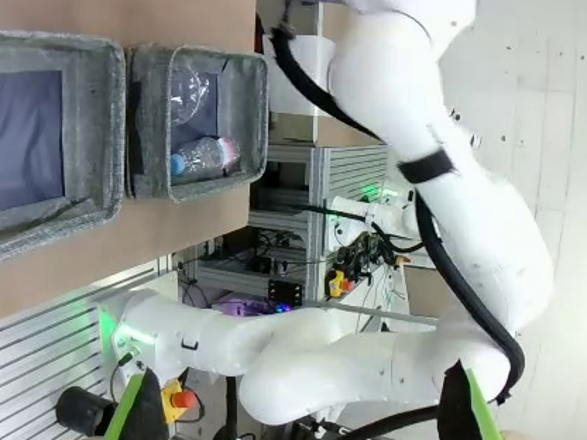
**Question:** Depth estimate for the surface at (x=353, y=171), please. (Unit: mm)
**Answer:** It's roughly 2204 millimeters from the lens.

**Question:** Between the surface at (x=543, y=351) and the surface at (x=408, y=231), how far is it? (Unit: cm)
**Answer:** Just about 205.6 centimeters.

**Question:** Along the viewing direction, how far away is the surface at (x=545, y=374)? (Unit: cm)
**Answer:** 324.5 centimeters or so.

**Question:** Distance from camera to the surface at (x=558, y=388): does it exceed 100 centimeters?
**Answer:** yes

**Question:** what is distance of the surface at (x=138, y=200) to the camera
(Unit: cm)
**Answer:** Depth: 74.7 centimeters.

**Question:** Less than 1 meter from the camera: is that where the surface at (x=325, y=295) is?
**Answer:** no

